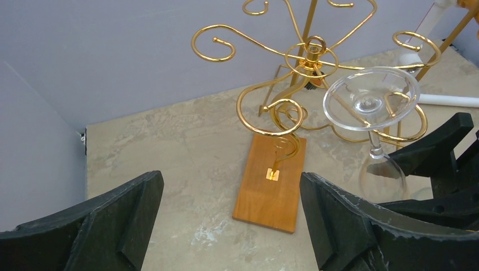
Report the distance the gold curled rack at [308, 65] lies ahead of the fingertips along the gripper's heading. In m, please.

0.154 m.

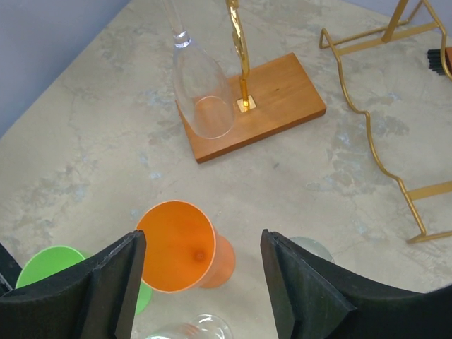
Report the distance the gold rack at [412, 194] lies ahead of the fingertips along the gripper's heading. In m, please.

0.165 m.

